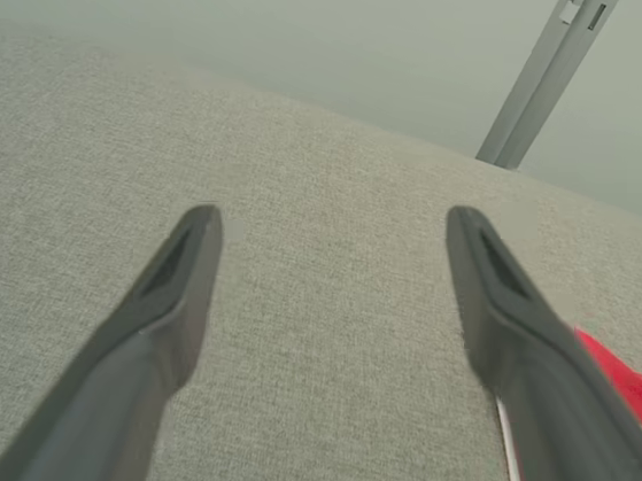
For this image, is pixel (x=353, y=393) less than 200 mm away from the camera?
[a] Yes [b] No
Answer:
[b] No
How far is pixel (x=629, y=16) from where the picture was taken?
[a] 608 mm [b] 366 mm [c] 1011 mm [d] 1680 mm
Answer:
[a] 608 mm
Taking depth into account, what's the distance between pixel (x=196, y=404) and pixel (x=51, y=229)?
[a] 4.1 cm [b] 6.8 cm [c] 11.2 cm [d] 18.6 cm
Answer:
[c] 11.2 cm
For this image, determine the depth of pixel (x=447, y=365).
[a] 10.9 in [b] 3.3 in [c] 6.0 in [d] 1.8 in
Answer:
[a] 10.9 in
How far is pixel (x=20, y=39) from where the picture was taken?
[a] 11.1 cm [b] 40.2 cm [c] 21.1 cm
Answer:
[b] 40.2 cm
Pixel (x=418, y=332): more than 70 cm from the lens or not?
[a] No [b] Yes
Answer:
[a] No
